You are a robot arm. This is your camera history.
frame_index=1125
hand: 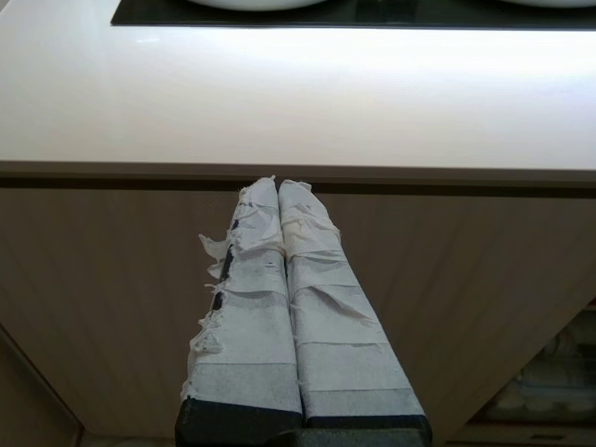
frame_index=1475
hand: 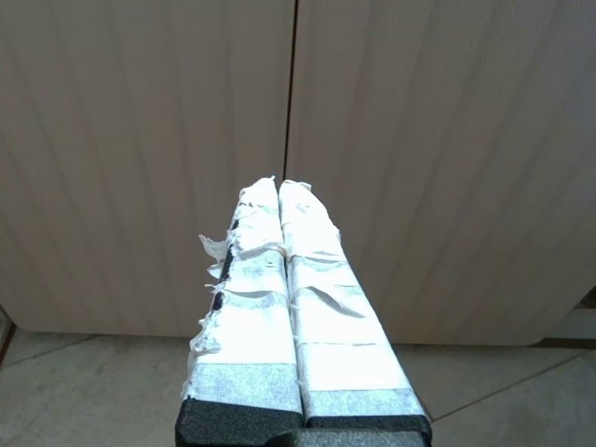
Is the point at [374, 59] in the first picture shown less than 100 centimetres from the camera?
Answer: yep
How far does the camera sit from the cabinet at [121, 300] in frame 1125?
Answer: 60.9 centimetres
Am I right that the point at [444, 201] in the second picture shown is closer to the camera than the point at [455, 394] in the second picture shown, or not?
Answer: yep
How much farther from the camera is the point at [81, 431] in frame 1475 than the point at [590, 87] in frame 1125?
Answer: 10.8 centimetres
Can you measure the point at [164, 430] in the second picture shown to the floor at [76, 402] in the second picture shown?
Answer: 14.9 centimetres
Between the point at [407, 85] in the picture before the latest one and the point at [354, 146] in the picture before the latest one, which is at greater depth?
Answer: the point at [407, 85] in the picture before the latest one
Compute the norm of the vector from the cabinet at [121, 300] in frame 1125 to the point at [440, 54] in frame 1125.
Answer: 51.0 centimetres
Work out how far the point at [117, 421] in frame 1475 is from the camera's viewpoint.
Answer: 69.4 centimetres
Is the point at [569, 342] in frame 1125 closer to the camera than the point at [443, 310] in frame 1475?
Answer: nope
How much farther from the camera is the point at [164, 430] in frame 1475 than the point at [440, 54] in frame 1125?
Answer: 9.7 centimetres
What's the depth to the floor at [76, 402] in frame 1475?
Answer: 70.3 centimetres
